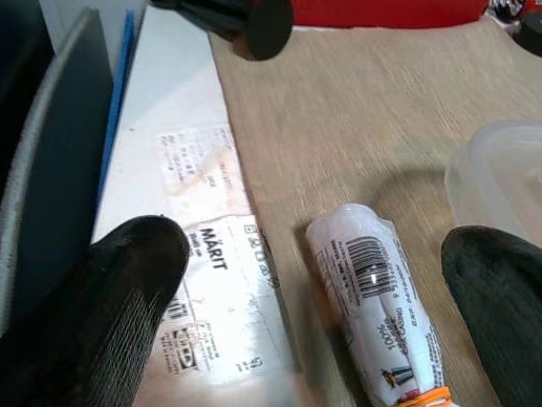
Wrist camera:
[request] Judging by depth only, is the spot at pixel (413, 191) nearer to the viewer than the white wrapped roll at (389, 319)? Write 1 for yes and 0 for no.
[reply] 0
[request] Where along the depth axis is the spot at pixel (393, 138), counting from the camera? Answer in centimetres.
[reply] 27.6 centimetres or so.
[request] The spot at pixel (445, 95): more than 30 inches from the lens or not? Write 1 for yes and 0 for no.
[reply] 0
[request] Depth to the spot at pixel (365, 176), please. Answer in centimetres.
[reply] Maybe 24.6 centimetres.
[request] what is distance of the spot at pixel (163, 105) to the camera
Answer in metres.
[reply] About 0.291 metres.
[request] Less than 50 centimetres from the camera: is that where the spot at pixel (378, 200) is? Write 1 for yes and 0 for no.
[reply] 1
